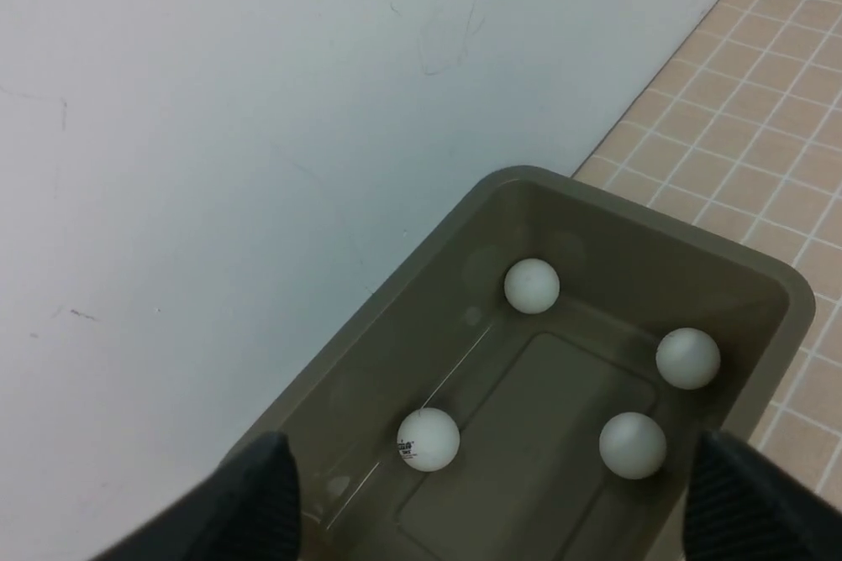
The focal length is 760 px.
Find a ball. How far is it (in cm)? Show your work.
Pixel: (633, 436)
Opposite edges: (632, 412), (632, 479)
Size in the image = 479 - 412 = 67 px
Physical size ≈ 3.9 cm
Distance = focal length · physical size / size in the image = 760 · 3.9 / 67 = 44.2 cm
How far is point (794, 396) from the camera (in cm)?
49.2
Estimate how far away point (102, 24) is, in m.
0.260
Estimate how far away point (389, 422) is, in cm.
50.1
